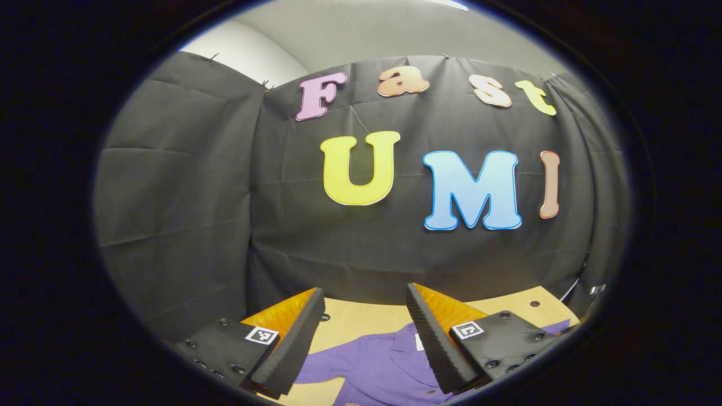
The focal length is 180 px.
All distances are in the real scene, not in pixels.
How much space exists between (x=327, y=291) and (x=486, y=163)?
96.8 cm

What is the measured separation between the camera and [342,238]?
2.538ft

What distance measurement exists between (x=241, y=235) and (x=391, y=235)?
2.946 ft

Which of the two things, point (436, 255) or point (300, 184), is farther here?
point (300, 184)

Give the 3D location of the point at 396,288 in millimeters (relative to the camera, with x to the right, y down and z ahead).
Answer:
(150, 395, 679)

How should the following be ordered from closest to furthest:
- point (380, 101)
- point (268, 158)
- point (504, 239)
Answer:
point (504, 239) → point (380, 101) → point (268, 158)

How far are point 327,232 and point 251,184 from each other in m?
0.663

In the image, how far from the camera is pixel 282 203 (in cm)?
90.3

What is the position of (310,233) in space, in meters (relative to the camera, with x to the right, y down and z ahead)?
(-0.243, 0.144, 0.832)

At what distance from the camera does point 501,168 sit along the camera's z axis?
0.528m

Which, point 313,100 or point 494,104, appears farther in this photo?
point 313,100

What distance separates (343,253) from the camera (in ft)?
2.525

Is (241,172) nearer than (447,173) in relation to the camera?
No

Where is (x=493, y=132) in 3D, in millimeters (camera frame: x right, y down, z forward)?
(566, -358, 551)

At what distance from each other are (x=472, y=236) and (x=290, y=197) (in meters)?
0.864

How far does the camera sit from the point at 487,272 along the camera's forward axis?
0.545m

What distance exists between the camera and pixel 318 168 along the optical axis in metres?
0.837

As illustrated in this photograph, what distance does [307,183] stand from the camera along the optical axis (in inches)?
33.60

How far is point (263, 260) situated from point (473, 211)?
1.151 metres

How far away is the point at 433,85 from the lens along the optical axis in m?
0.646

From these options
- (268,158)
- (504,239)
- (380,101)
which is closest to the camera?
(504,239)

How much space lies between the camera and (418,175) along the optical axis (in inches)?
26.31

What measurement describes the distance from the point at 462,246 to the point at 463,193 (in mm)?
225
